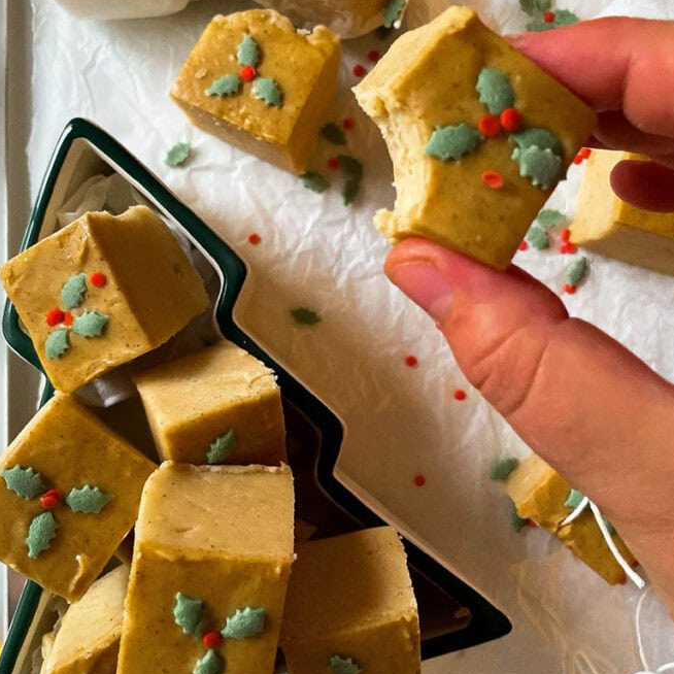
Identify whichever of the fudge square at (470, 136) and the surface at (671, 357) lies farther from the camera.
the surface at (671, 357)
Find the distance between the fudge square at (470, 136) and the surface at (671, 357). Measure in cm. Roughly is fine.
12cm
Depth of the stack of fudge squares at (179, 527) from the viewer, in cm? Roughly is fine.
29cm
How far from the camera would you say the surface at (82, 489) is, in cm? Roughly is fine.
31cm
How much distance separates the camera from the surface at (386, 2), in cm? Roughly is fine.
35cm
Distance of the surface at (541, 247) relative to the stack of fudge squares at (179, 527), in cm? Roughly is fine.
12cm
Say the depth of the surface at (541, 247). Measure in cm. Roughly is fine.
35cm
